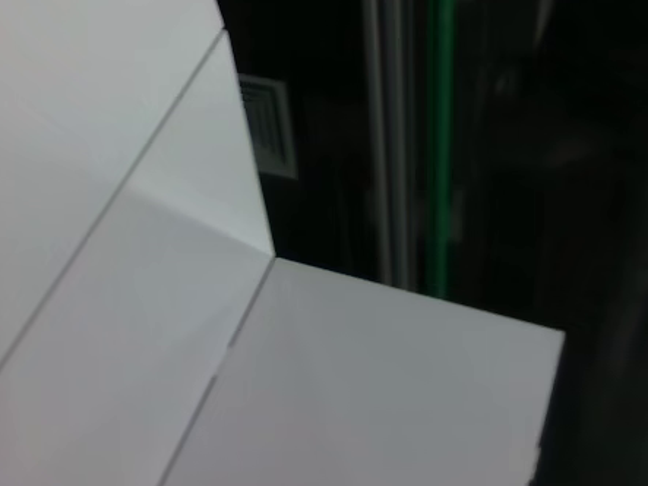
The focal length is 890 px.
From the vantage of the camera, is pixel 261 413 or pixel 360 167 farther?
pixel 360 167

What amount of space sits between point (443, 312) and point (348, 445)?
0.217 m

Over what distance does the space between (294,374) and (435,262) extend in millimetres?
2109

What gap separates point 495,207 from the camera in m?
2.903

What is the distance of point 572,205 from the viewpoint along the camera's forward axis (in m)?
2.775

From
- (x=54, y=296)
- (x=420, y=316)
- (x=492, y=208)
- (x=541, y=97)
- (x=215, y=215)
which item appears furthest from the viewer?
(x=492, y=208)

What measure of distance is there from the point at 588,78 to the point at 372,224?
0.918 meters

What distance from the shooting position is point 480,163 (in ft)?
9.002

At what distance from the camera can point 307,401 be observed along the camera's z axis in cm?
104.5

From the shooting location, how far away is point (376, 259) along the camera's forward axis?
3.127 metres

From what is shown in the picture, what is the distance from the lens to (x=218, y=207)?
3.188 feet

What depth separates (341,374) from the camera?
3.504 feet

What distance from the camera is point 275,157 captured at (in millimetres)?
2881

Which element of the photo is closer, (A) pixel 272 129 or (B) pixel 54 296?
(B) pixel 54 296

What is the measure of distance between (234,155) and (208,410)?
30.1cm

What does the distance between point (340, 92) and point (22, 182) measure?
1968 mm

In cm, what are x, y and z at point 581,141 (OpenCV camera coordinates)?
(71.5, -28.5, 254.7)

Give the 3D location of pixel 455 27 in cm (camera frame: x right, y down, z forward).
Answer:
(34.3, -56.6, 235.4)

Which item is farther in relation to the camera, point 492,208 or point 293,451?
point 492,208

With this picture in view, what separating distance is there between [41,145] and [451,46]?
6.099 feet

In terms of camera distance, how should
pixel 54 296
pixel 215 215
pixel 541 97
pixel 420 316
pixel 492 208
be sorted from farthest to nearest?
pixel 492 208, pixel 541 97, pixel 420 316, pixel 215 215, pixel 54 296

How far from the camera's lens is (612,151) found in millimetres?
2540

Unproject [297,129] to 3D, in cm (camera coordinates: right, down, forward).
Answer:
(-8.1, -35.1, 274.3)
